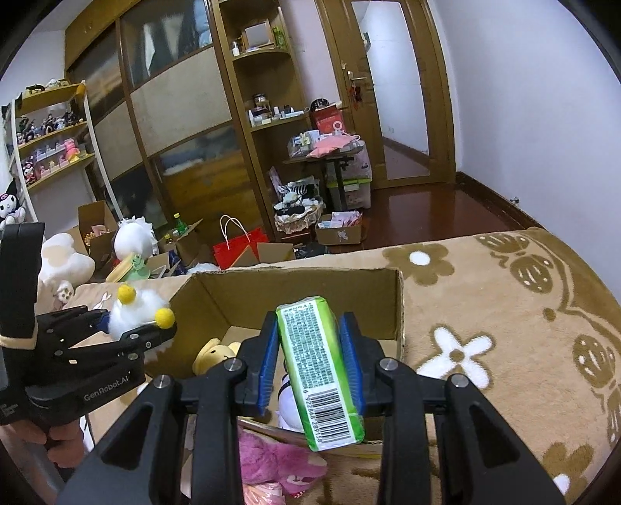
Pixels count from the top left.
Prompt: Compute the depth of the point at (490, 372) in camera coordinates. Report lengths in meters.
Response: 0.175

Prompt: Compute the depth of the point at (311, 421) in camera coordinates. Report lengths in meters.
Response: 0.083

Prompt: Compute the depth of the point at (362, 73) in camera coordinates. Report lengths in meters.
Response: 1.351

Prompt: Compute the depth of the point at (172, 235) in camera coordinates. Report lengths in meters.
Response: 1.164

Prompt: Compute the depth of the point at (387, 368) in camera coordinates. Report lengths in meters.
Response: 0.074

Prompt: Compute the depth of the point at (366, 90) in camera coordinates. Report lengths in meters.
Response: 1.418

